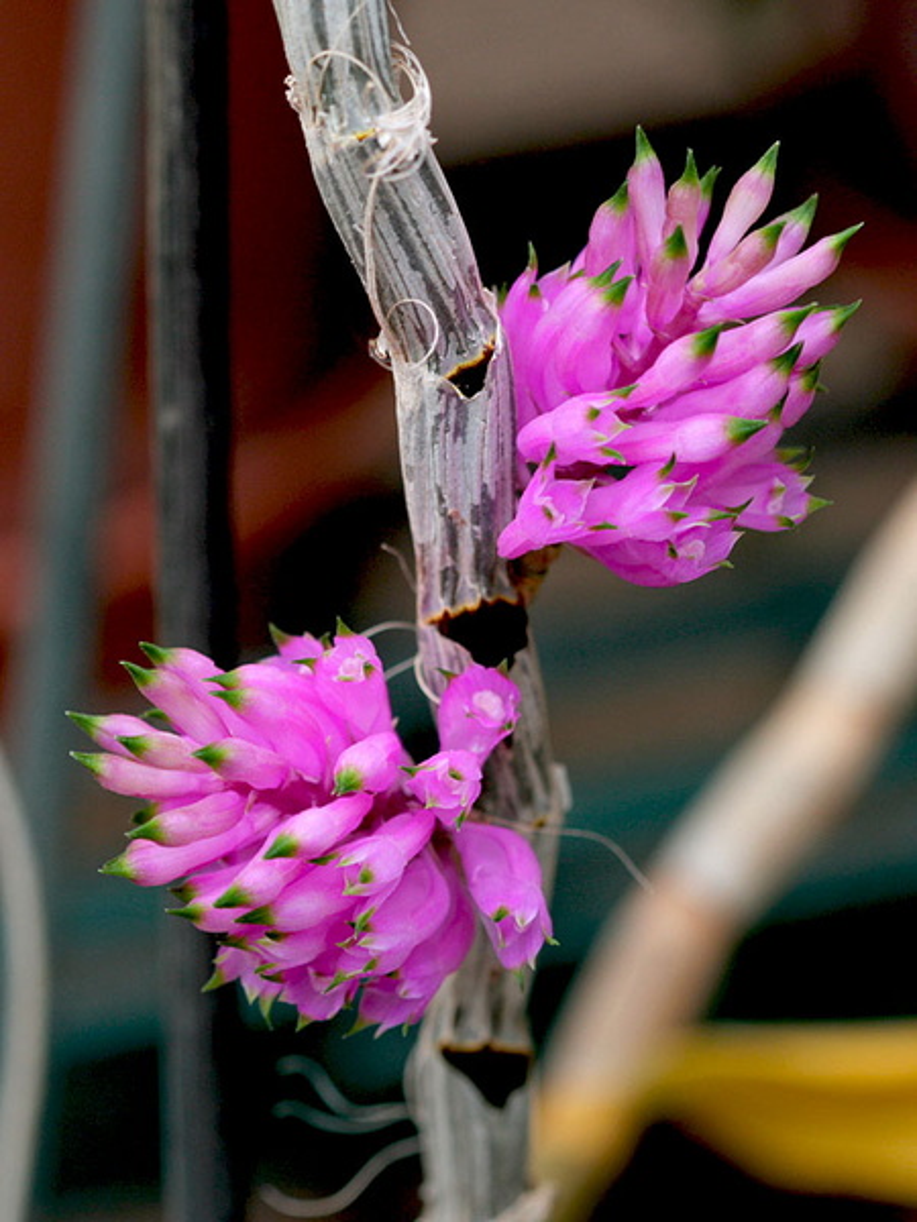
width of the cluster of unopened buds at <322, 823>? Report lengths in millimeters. 52 mm.
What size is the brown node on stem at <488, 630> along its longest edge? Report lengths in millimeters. 10 mm.
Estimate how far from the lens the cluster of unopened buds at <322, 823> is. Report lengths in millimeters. 195 mm.
